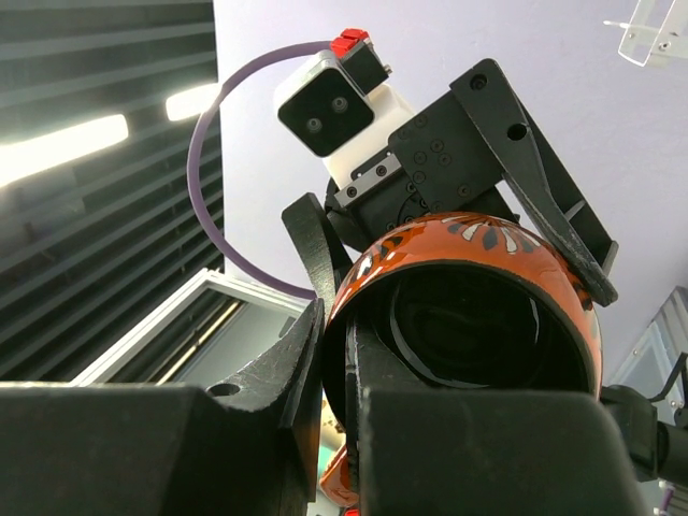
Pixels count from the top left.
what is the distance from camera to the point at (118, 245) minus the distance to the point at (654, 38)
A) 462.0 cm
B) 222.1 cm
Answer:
B
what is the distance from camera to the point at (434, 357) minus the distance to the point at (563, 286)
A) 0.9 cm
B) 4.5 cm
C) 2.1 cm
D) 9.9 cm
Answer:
B
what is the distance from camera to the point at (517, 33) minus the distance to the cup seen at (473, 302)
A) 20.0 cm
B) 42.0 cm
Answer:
B
